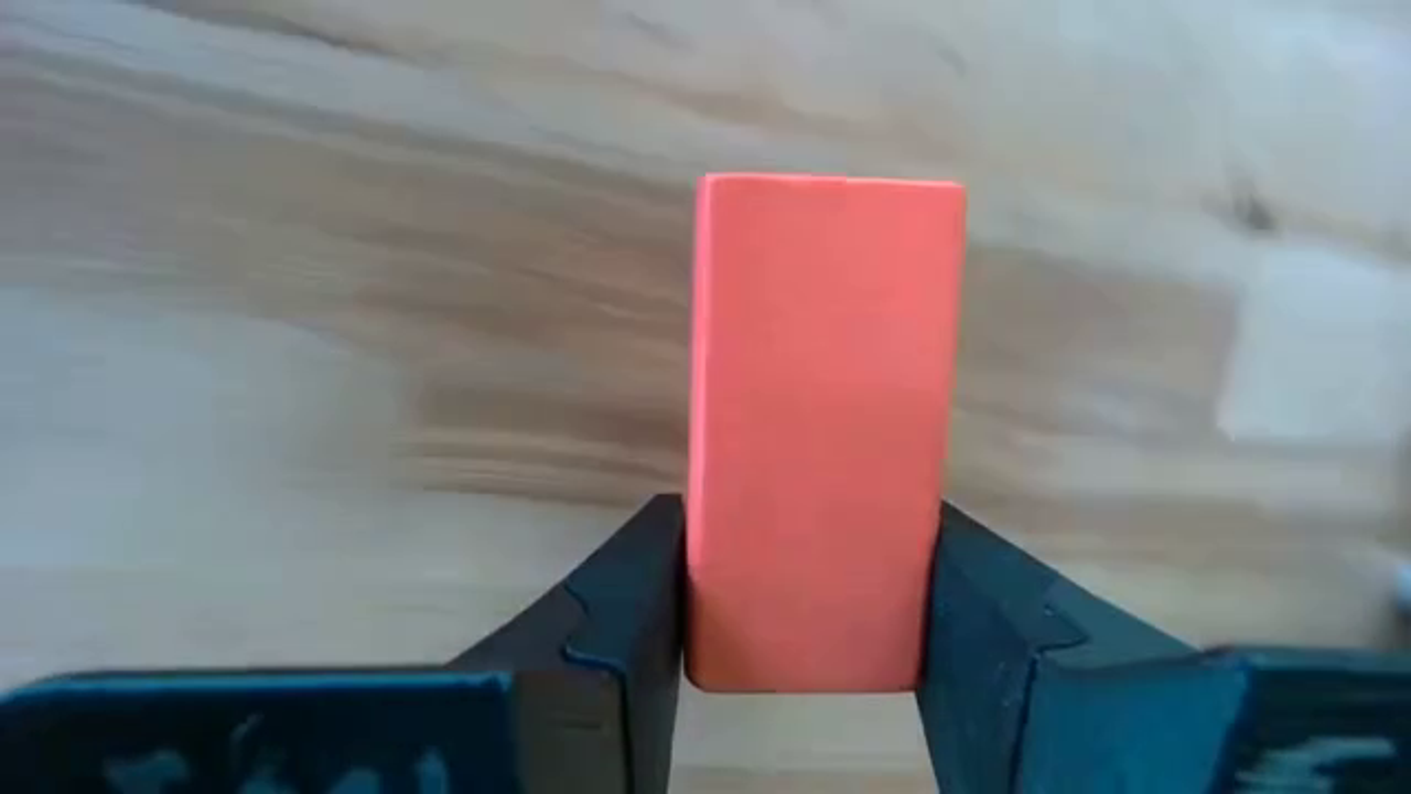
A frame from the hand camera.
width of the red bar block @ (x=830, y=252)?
2.9 cm
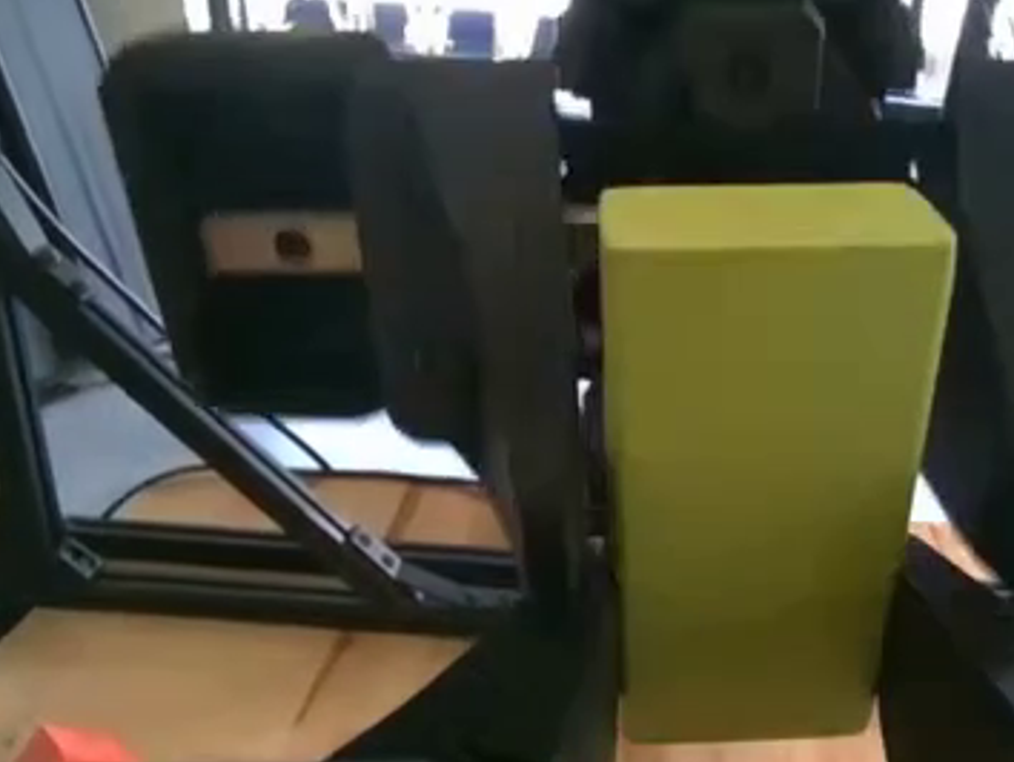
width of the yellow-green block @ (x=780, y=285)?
2.8 cm
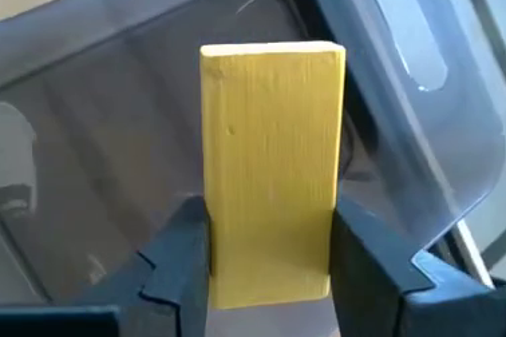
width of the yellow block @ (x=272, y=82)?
2.9 cm
